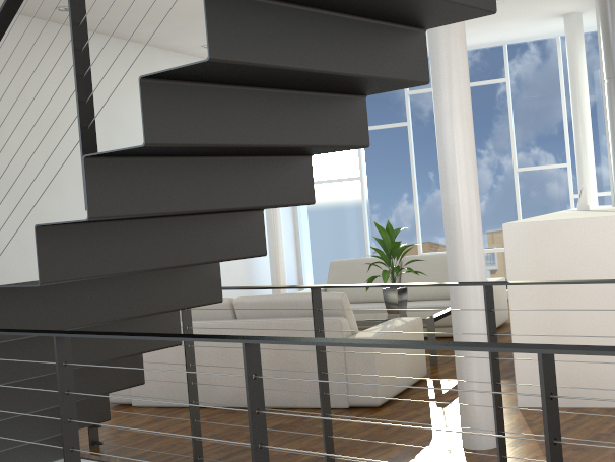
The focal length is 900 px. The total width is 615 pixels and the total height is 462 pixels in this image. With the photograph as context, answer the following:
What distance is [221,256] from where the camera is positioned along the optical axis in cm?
304

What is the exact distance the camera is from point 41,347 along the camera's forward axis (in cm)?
306

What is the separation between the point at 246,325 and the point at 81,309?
69.9 inches

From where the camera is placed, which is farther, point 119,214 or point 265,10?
point 119,214

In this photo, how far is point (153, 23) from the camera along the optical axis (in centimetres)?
641

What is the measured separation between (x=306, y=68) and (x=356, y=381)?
2.40 m

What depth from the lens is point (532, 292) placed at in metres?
4.06

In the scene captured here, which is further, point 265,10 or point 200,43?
point 200,43

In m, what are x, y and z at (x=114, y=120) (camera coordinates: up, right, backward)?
(0.82, -1.43, -6.68)

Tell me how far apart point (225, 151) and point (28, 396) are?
1341 mm

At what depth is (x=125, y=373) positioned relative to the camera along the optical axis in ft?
11.9

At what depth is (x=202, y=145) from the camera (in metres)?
2.33

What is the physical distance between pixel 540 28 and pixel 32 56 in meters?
4.29

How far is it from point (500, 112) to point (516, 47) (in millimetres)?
624

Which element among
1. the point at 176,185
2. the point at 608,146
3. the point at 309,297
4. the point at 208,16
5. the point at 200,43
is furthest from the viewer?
the point at 200,43

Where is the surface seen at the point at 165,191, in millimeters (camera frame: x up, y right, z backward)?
(112, -399, -2551)

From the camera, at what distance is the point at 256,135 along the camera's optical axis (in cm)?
248

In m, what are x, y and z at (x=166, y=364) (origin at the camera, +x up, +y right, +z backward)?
(-0.70, -0.74, -4.82)

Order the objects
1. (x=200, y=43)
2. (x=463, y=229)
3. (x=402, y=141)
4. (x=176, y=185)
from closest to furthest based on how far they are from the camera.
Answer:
(x=176, y=185), (x=463, y=229), (x=200, y=43), (x=402, y=141)

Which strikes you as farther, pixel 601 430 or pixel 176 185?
pixel 601 430

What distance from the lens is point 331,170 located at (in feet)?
30.3

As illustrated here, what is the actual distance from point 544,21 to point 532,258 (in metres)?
4.00

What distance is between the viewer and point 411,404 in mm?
4375
